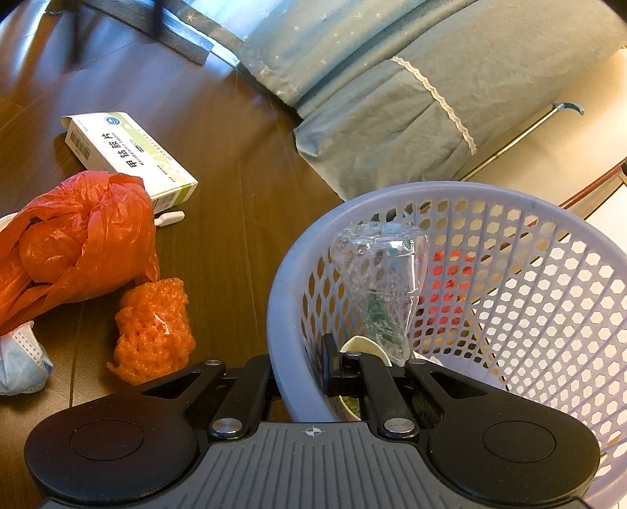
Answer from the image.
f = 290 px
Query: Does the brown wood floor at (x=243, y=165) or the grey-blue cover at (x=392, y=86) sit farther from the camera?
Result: My answer is the grey-blue cover.
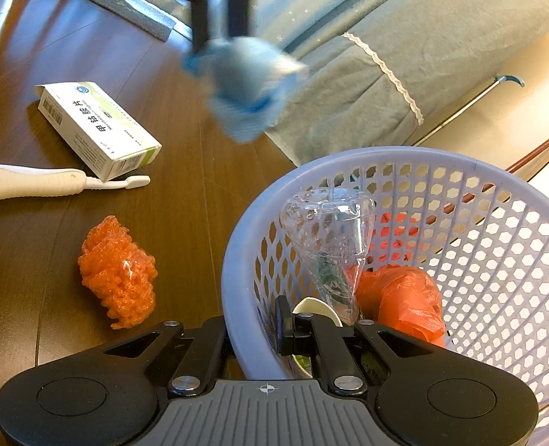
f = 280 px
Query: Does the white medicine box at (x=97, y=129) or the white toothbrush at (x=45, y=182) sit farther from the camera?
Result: My answer is the white medicine box.
